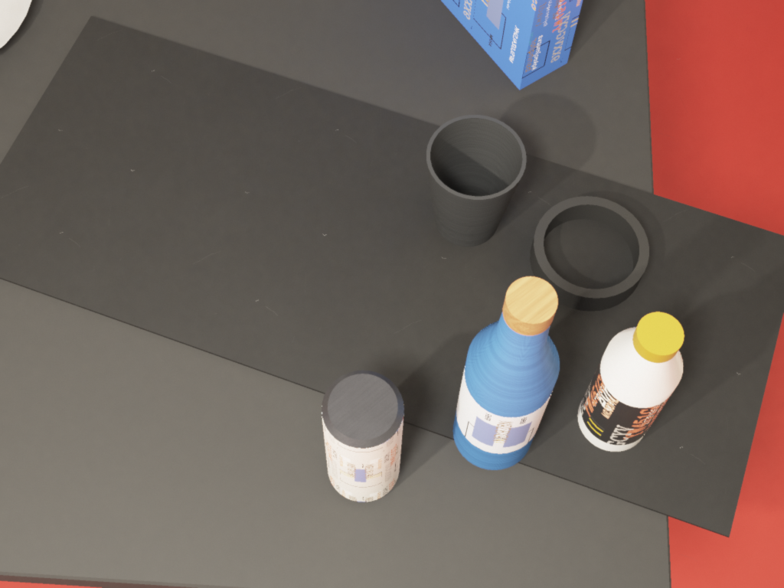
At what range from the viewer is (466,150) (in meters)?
0.909

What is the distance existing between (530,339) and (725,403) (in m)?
0.276

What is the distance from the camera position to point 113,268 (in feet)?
3.023

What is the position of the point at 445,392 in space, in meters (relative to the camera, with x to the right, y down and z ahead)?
(0.041, 0.075, 0.880)

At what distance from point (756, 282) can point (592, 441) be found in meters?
0.197

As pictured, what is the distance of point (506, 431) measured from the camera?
0.775 metres

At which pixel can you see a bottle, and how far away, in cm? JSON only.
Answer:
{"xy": [632, 383], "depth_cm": 75.6}

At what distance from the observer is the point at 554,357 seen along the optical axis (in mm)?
728

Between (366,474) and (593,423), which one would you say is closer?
(366,474)

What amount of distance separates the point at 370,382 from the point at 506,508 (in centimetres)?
17.4

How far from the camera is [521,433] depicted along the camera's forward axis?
785 mm

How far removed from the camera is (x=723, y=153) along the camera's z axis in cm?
171.3

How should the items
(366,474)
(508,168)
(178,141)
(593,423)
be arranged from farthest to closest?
(178,141) > (508,168) > (593,423) > (366,474)

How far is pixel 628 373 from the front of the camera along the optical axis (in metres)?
0.754

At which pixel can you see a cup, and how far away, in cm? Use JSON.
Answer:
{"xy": [473, 171], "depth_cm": 93.0}

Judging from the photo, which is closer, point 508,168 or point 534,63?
point 508,168

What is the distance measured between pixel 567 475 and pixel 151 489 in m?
0.307

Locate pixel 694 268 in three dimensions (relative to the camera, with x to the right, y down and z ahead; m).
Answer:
(0.244, -0.021, 0.931)

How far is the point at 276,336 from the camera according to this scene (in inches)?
35.36
